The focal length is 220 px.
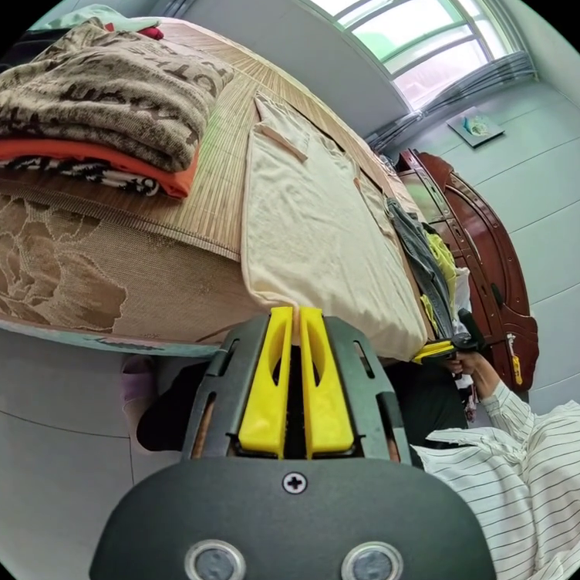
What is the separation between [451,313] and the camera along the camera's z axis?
78.5 cm

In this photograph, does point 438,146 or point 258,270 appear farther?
point 438,146

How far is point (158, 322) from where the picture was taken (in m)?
0.236

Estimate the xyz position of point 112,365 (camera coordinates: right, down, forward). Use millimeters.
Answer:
(-552, 218, 513)

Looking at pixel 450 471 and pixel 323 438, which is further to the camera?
pixel 450 471

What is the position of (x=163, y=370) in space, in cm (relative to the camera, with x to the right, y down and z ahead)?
(-39.7, 24.2, 58.4)

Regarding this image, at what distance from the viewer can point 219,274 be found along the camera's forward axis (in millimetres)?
228

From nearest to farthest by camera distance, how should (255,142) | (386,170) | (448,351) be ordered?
(255,142), (448,351), (386,170)

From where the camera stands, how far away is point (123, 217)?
158 mm

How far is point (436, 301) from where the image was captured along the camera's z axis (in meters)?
0.748

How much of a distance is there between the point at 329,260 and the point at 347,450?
1.048 feet

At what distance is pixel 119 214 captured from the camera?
6.14 inches

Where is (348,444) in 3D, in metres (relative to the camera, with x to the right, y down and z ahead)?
(0.018, 0.047, 0.055)

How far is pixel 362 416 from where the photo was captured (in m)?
0.063

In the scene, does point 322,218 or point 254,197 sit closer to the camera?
point 254,197

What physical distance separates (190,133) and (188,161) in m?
0.034

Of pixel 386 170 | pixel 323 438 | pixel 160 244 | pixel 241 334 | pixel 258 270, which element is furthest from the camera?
pixel 386 170

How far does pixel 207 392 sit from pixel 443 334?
911 millimetres

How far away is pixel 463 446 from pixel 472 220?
1.880 metres

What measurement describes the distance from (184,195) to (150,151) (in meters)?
0.060

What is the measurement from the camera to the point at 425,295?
0.753 m

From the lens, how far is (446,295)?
2.530 feet

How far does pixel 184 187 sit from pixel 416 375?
0.766m
